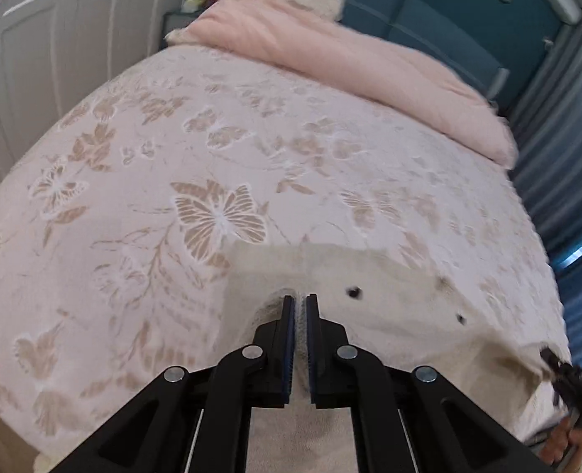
[request] Give me the range from the camera to the spot at pixel (240, 233).
[reply] 12.8 inches
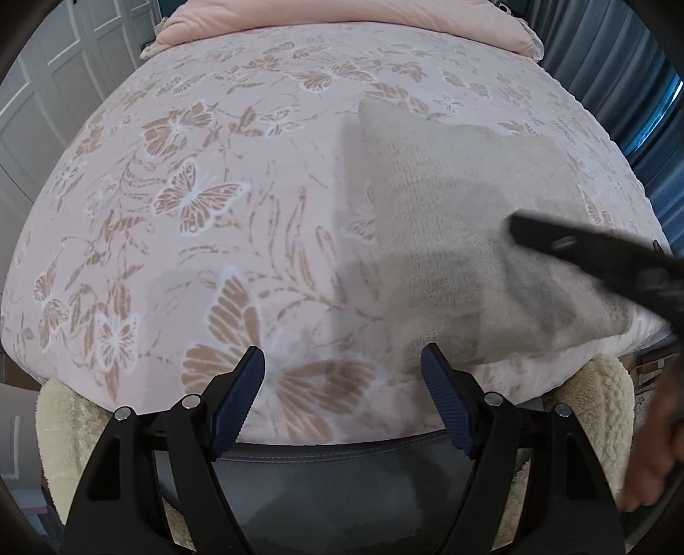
[request] Give me the range from the camera to the spot at pixel (225, 69).
[reply] 14.9 inches
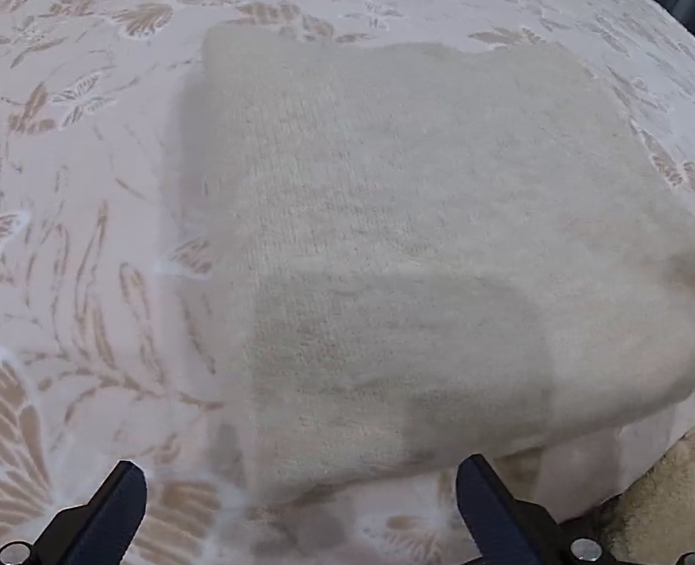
[request] Give me the range from the camera to the spot at pixel (202, 489).
[reply] 6.4 inches
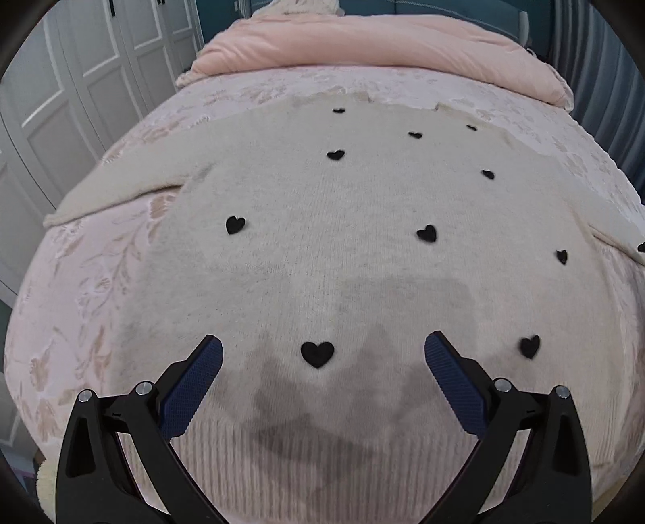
[request] Give me the range from the camera to the spot at pixel (256, 370).
[reply] 5.8 inches
